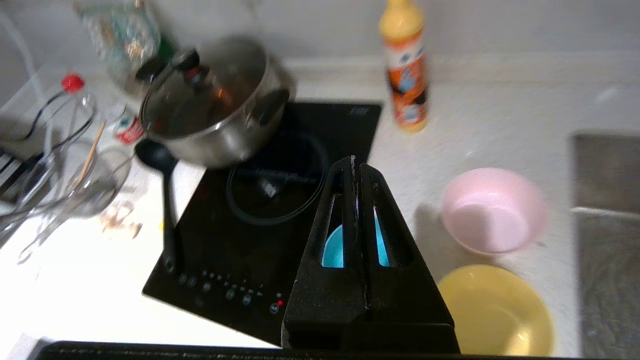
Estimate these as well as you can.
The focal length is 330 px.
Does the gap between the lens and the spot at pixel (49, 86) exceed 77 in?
No.
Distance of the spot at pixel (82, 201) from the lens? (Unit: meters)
Approx. 0.661 m.
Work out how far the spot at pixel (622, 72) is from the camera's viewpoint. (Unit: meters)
Approx. 0.469 m.
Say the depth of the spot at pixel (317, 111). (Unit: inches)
Approx. 23.8 in.
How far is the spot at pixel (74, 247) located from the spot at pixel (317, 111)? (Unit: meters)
Approx. 0.531 m.
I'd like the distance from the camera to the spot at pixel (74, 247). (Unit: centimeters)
Approx. 61.5 cm.
